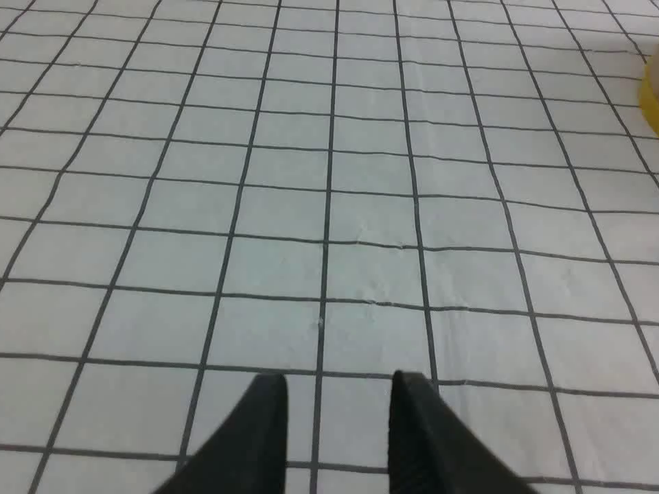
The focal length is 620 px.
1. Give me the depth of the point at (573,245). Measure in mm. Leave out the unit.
328
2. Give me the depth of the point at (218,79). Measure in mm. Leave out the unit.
426
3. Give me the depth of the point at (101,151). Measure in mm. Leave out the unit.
357
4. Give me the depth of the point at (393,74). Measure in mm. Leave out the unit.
449
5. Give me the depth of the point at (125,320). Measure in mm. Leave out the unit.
269
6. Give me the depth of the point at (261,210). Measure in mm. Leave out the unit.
330
